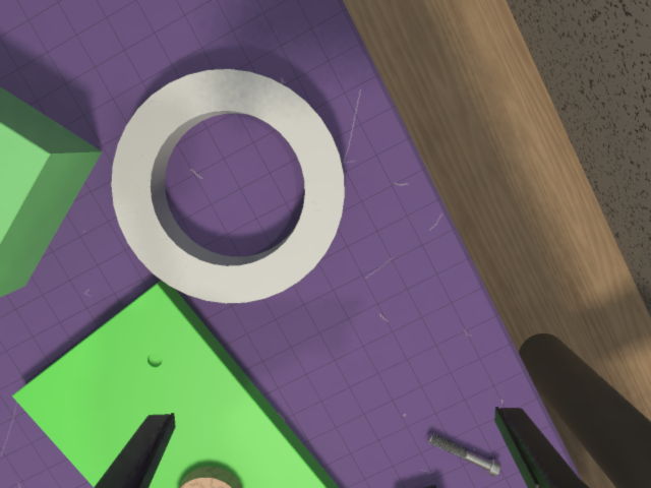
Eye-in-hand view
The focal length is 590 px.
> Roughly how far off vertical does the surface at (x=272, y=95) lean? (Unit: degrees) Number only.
90
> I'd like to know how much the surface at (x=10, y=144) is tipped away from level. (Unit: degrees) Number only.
0
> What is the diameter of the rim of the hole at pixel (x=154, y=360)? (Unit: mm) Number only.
8
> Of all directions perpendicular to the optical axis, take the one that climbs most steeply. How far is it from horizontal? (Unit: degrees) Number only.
10
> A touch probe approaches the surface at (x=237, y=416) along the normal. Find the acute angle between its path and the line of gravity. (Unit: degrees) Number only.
0
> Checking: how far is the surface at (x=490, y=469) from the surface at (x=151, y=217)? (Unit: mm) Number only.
228
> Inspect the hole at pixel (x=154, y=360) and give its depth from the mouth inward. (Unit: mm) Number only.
3
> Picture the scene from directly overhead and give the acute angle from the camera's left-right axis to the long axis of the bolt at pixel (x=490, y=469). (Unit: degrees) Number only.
26
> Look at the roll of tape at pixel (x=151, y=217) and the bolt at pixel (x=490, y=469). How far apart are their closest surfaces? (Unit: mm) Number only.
116
